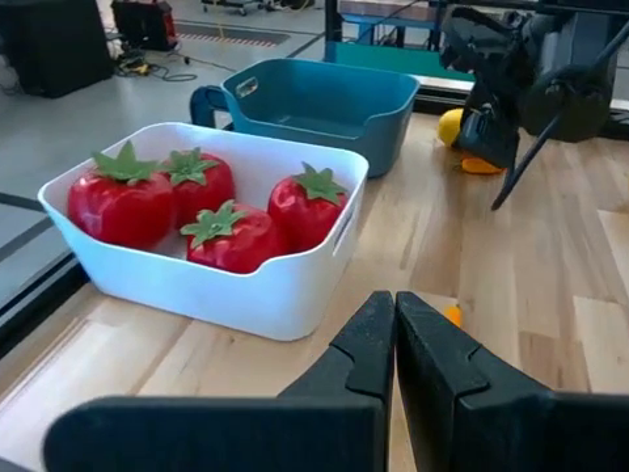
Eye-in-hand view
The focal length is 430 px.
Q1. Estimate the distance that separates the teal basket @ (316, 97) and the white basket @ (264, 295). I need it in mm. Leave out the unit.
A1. 368

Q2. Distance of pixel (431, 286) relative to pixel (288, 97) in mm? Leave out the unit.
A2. 346

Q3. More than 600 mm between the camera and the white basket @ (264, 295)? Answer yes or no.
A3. no

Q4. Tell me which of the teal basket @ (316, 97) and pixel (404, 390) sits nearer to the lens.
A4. pixel (404, 390)

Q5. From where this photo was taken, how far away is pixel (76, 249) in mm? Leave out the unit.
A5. 298

